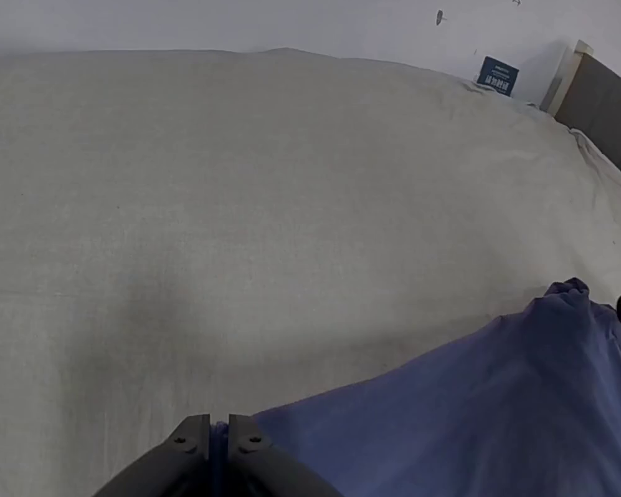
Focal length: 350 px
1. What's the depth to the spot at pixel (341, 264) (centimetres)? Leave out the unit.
32
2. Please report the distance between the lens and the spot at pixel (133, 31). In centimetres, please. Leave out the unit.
66
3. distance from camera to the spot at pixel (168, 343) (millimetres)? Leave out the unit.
227
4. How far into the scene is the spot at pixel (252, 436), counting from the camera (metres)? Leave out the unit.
0.09
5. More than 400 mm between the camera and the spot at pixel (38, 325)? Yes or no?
no
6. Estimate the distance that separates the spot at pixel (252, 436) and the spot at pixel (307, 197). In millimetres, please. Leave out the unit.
307
